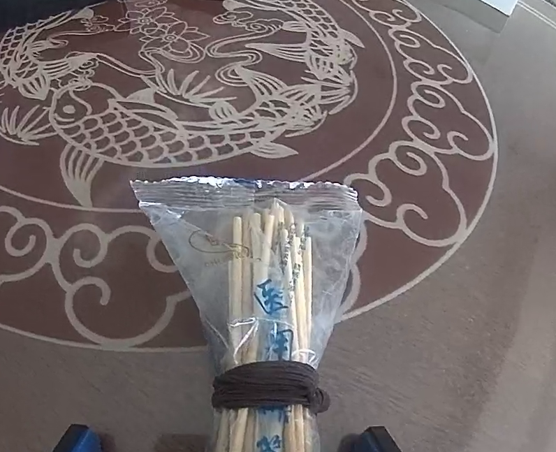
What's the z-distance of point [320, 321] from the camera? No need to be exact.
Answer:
11 cm
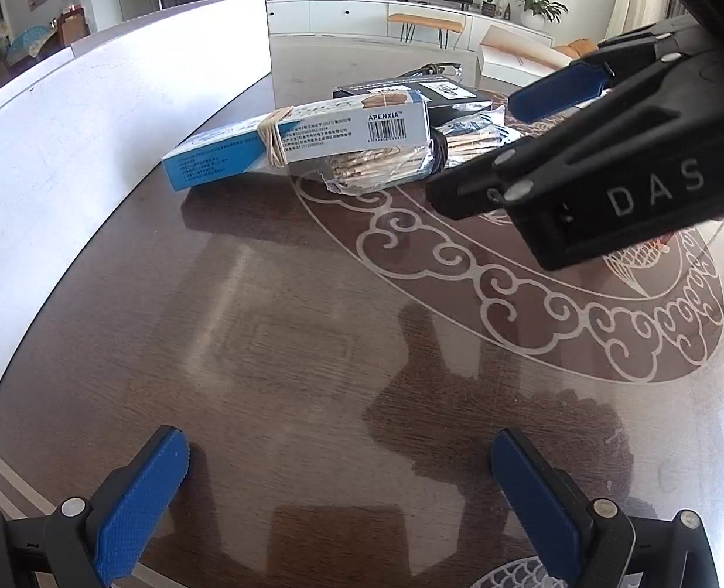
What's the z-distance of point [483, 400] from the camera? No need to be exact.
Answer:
12 cm
